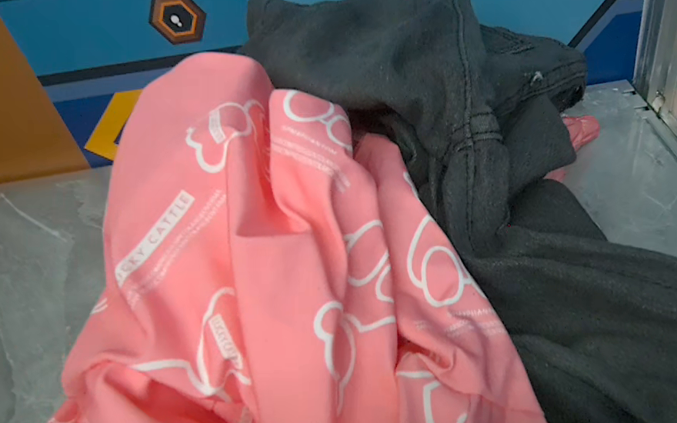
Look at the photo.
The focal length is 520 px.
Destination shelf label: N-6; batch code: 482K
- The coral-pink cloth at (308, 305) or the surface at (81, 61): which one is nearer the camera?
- Between the coral-pink cloth at (308, 305) and the surface at (81, 61), the lens is nearest to the coral-pink cloth at (308, 305).
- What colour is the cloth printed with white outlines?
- Coral pink
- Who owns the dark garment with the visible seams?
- The photo can't show who owns it.
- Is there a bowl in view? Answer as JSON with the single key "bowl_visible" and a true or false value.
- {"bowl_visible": false}
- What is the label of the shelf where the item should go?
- N-6
